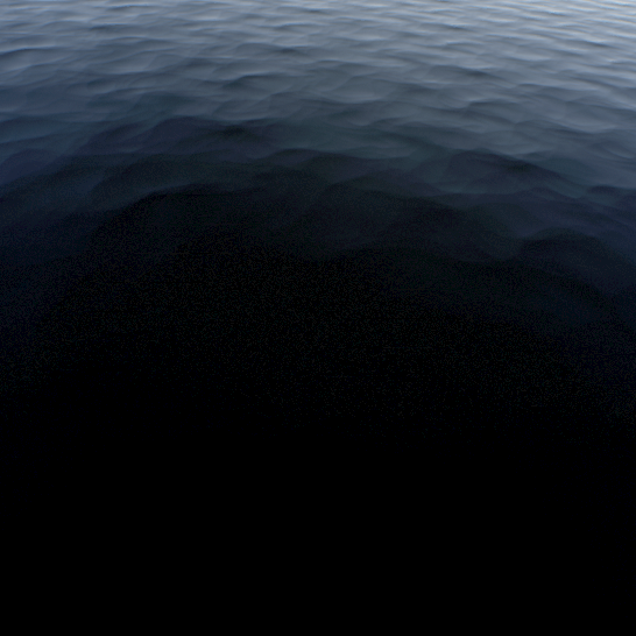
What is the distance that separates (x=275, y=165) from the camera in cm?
2306

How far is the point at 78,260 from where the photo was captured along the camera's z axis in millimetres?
16751

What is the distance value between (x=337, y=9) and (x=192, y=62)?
31714 millimetres

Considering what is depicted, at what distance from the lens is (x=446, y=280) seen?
55.5ft

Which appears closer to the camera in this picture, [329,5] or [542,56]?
[542,56]

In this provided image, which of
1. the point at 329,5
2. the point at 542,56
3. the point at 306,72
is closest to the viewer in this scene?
the point at 306,72

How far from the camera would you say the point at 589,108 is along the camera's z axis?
32878mm

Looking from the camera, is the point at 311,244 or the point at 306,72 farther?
the point at 306,72

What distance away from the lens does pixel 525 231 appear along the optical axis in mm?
19771

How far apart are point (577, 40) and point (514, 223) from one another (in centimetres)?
5238

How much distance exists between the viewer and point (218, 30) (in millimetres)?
42437

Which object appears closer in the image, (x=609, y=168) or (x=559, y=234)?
(x=559, y=234)

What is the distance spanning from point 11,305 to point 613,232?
2913 cm

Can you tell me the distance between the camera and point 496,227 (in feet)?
65.1

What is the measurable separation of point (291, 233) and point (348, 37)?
38.8 m

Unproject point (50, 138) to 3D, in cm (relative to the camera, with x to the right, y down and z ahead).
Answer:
(-1652, -1121, 2391)

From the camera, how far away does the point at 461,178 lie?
23207 millimetres

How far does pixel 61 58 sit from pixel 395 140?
99.7 feet

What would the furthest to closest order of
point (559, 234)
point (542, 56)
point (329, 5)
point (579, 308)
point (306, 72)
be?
point (329, 5), point (542, 56), point (306, 72), point (559, 234), point (579, 308)

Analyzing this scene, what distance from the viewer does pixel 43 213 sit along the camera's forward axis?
18855 millimetres

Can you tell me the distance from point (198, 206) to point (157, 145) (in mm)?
7695

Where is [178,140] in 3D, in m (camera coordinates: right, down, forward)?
(-8.98, -11.59, 24.63)

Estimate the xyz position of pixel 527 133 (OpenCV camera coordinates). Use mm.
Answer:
(16468, -14554, 28437)
